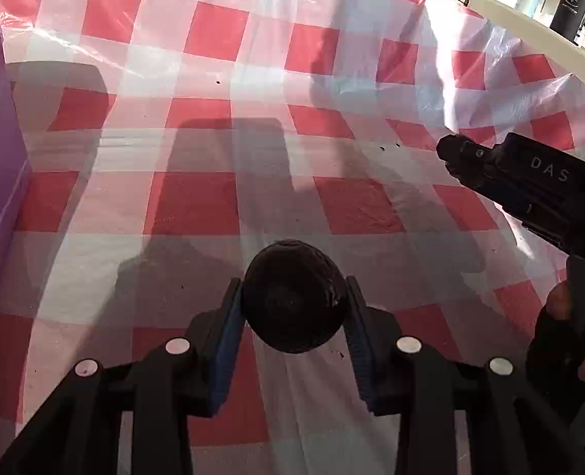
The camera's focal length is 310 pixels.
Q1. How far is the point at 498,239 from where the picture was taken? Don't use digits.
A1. Two hundred thirty-one millimetres.

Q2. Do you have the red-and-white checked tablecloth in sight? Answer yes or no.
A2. Yes.

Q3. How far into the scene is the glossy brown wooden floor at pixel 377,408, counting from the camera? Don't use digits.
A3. Not in the image.

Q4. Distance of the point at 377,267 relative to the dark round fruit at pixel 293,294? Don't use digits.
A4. Ninety-five millimetres.

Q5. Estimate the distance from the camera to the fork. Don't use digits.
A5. No fork visible.

